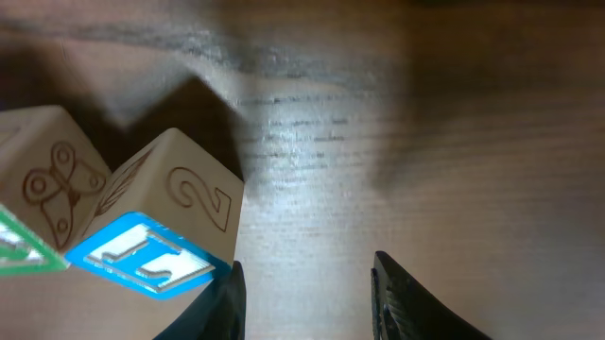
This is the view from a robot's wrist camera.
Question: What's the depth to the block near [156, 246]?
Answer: Roughly 7.2 centimetres.

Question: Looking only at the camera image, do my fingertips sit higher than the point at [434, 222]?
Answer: No.

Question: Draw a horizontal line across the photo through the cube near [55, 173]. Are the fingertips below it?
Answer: Yes.

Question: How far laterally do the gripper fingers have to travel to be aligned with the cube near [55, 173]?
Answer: Left by 6.0 centimetres.

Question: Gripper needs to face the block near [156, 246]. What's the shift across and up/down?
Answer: Left by 3.4 centimetres / up by 2.4 centimetres.

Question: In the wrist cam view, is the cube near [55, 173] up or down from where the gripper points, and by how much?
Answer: Up by 3.9 centimetres.

